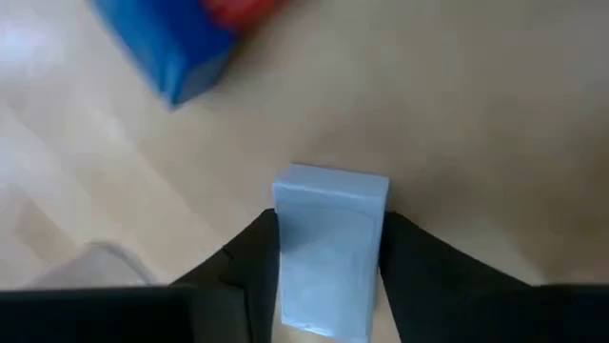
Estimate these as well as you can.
> How far back from the lens is the point at (x=175, y=141)?
97 millimetres
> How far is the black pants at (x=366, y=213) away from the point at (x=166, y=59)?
not in view
> From the camera, how far is the point at (x=535, y=270)?
84 millimetres
> Is the pale blue block at (x=330, y=242) at less than 58 millimetres from the camera? Reply YES or NO.
NO
